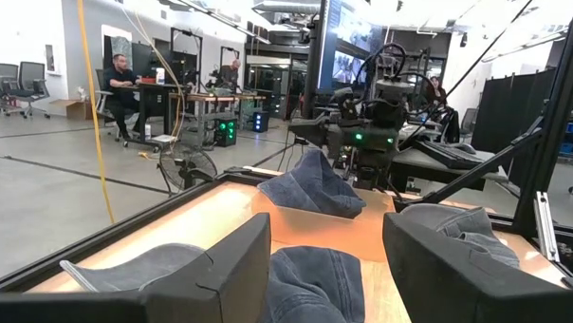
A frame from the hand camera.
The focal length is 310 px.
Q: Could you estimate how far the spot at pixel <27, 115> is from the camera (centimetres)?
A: 557.1 centimetres
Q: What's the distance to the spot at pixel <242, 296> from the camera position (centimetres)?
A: 7.2 centimetres
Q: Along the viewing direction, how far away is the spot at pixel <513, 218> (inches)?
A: 28.2 inches
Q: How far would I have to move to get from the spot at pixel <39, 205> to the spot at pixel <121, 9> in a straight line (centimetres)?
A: 439.4 centimetres
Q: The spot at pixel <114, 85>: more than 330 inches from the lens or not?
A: no
